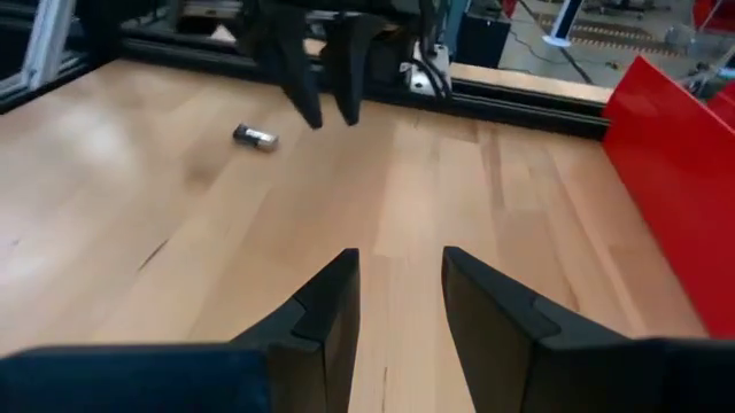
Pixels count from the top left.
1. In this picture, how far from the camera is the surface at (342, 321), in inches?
approximately 2.8 in
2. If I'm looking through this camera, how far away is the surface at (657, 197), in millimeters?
approximately 317 mm
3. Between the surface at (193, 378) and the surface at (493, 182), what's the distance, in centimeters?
approximately 34.9 cm
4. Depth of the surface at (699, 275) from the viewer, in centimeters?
approximately 25.7 cm
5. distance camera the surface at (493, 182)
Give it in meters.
approximately 0.353 m
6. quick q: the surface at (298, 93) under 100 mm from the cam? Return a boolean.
false
